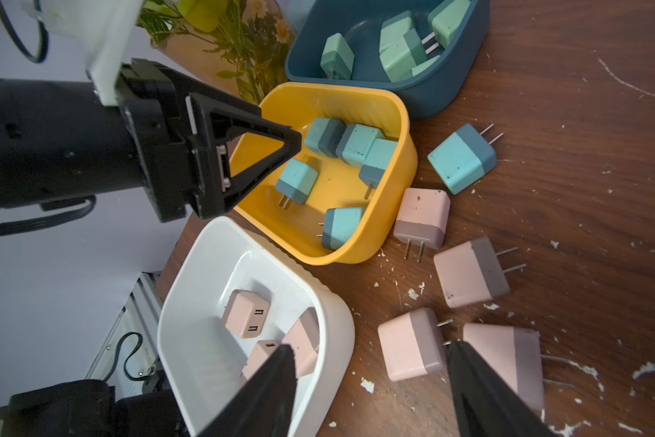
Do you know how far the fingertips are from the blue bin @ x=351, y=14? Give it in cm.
43.4 centimetres

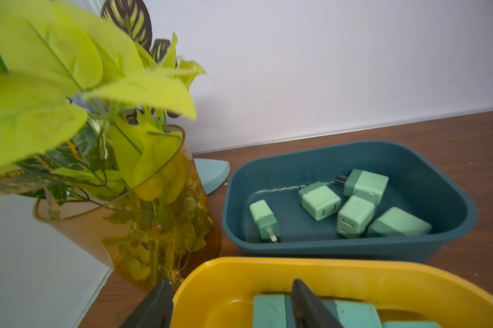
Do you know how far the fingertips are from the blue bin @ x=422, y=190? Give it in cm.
25.7 centimetres

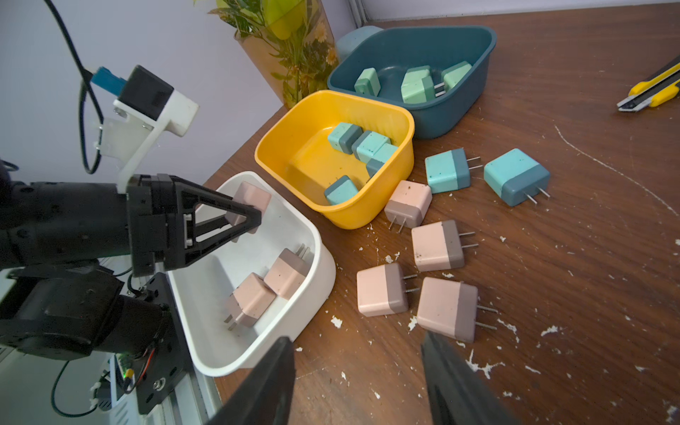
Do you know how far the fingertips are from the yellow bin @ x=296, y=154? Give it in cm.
40.6 centimetres

